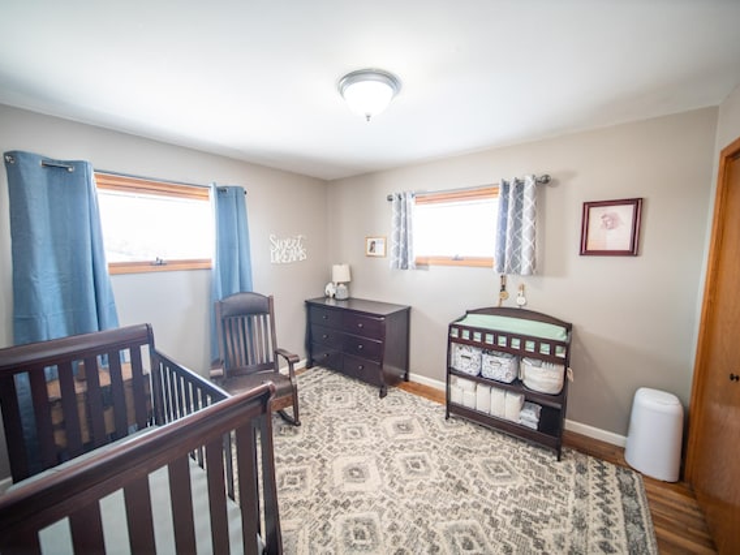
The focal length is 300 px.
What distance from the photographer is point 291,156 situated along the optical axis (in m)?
2.85

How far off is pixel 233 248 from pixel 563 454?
314 cm

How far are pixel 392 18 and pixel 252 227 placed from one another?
2357mm

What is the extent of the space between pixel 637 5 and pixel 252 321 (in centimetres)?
304

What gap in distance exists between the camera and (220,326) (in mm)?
2521

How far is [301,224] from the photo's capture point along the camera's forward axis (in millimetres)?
3540

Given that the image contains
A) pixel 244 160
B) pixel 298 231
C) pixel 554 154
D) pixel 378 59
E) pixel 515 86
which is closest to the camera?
pixel 378 59

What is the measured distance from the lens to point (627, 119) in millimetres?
2057

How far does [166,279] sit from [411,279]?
229cm

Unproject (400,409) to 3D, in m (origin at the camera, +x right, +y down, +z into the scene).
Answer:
(0.27, 1.20, 2.71)

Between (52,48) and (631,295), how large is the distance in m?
3.55

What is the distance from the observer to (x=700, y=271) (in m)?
1.95

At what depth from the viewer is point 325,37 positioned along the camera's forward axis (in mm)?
1247

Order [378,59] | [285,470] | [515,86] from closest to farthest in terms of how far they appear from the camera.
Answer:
[378,59] < [515,86] < [285,470]

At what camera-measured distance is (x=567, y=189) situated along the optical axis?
2.33 metres

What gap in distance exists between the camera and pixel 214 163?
2737 mm

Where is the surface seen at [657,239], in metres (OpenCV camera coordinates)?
(1.94, -0.26, 2.05)

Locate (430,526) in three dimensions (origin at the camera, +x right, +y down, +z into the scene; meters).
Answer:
(0.32, 1.33, 1.60)

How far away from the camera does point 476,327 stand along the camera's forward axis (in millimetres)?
2403

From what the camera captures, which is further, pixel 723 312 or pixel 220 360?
pixel 220 360

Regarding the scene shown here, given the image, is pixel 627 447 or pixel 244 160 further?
pixel 244 160

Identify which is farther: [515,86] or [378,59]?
[515,86]

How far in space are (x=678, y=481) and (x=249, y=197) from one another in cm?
398
